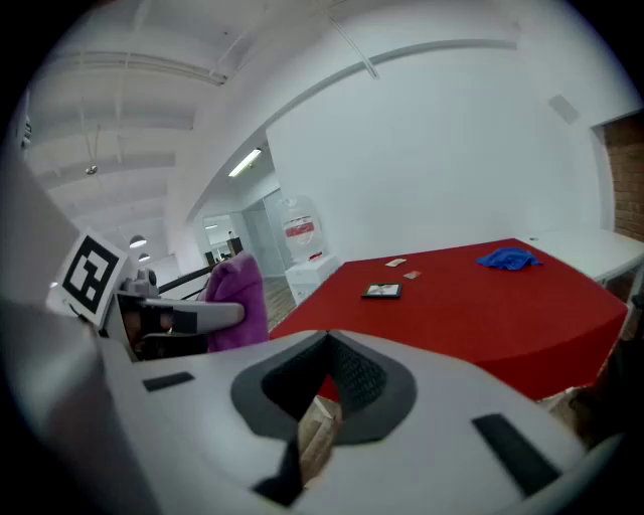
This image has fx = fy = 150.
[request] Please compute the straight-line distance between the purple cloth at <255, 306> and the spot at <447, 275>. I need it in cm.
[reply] ~71.9 cm
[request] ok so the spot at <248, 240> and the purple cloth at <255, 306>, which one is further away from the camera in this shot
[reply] the spot at <248, 240>
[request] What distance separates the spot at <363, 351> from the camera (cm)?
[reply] ~7.4 cm
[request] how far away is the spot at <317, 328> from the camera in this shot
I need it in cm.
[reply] ~49.8 cm
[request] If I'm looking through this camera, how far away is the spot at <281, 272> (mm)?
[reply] ~4864 mm
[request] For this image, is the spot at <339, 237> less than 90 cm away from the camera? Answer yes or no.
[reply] no
